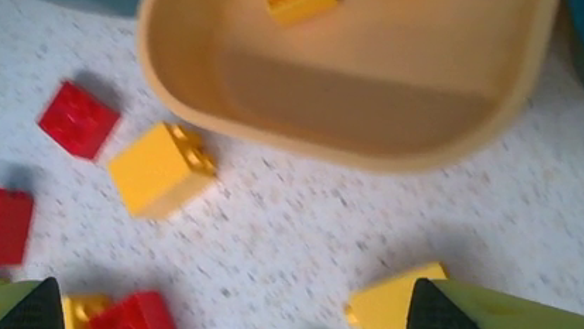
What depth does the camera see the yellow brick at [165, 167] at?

0.266 m.

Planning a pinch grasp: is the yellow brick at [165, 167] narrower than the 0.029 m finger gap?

No.

